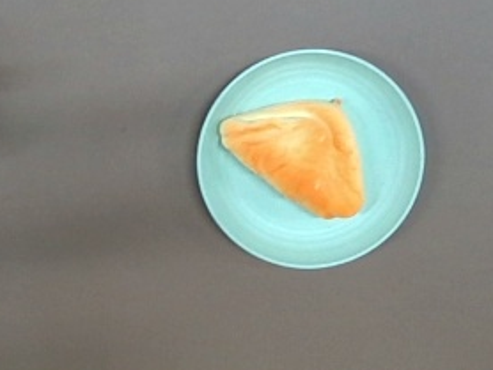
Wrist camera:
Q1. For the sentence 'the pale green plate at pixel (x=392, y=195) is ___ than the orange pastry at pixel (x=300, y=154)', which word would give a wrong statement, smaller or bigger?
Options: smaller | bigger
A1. smaller

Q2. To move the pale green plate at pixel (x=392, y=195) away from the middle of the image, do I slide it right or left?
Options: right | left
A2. right

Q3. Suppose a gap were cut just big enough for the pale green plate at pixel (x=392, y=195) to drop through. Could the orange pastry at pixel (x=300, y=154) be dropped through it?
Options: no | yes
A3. yes

